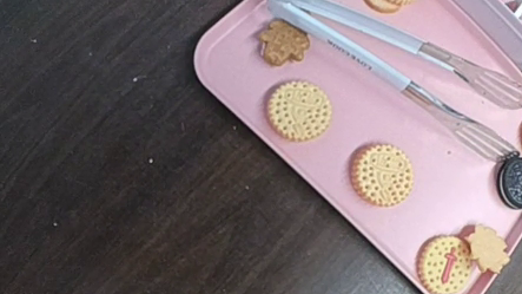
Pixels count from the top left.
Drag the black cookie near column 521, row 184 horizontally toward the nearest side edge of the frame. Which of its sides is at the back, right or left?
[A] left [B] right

[A] left

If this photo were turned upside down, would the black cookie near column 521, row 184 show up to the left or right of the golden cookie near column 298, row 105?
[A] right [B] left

[B] left

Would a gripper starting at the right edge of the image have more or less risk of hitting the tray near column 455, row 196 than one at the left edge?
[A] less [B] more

[B] more

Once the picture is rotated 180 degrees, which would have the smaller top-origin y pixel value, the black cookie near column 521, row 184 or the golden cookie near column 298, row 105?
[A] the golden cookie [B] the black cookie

[B] the black cookie

